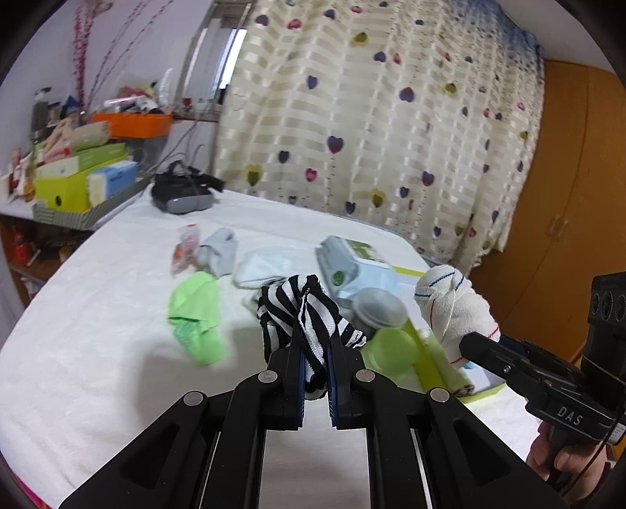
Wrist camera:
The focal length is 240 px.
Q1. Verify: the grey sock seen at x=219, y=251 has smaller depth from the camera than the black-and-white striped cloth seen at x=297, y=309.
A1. Nope.

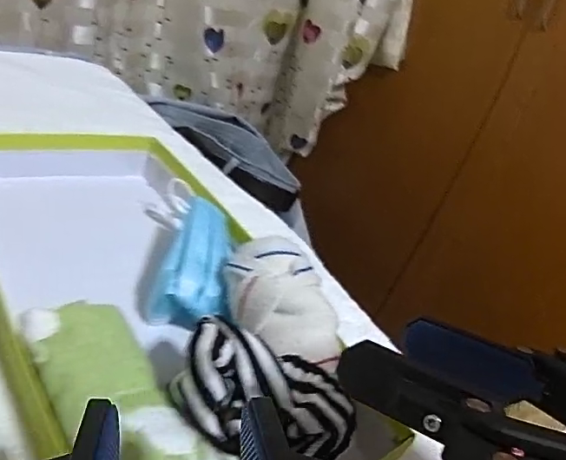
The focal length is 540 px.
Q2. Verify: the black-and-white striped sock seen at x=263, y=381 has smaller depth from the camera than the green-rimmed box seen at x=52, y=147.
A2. Yep.

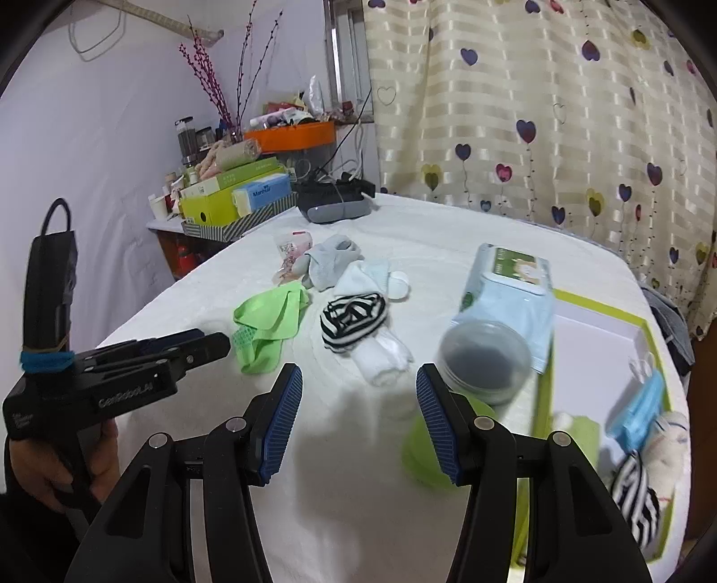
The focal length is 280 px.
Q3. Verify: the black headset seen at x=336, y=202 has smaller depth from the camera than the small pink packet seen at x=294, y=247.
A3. Nope.

